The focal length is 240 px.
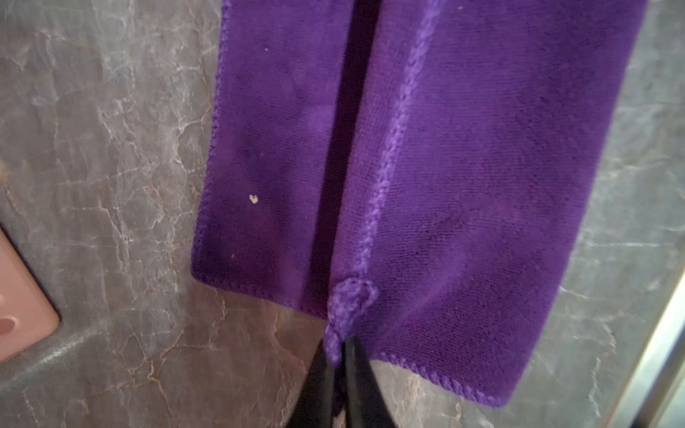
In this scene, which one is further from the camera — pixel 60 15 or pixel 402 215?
pixel 60 15

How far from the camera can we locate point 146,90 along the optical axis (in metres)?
0.123

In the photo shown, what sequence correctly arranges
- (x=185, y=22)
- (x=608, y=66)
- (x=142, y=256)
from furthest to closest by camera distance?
(x=142, y=256), (x=185, y=22), (x=608, y=66)

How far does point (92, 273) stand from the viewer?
0.149 meters

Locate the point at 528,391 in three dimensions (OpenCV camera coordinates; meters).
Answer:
(0.094, 0.084, 0.120)

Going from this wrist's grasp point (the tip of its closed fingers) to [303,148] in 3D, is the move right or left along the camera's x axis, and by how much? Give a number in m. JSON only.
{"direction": "left", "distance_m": 0.017}

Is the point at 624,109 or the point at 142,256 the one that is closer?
the point at 624,109

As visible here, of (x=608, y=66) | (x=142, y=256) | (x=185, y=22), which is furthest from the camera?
(x=142, y=256)

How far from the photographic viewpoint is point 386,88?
89mm

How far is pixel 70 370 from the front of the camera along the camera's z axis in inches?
6.54

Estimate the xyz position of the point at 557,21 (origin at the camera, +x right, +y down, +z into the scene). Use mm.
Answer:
(76, -63, 84)

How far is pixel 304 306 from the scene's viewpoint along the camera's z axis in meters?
0.124

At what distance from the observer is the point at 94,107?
12.9cm

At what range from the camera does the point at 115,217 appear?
0.139 metres

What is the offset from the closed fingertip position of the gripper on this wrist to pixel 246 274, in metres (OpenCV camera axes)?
(-0.050, -0.020, 0.032)

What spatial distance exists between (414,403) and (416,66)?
0.507ft

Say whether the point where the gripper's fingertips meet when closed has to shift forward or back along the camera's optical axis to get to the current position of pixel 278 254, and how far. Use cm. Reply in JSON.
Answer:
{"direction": "forward", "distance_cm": 2.8}

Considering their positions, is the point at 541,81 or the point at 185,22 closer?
the point at 541,81

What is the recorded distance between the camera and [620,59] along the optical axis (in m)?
0.083

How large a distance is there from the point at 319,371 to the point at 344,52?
0.113 m

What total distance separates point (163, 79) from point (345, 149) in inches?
3.90

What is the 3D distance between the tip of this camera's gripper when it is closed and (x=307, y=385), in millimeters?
29

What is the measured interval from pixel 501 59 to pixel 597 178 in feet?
0.202

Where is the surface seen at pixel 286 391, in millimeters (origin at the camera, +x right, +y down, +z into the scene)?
(-32, 100, 142)

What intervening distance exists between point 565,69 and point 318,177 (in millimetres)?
101

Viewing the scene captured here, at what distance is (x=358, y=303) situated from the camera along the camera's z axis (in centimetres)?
8.7

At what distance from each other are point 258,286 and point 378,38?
0.120m
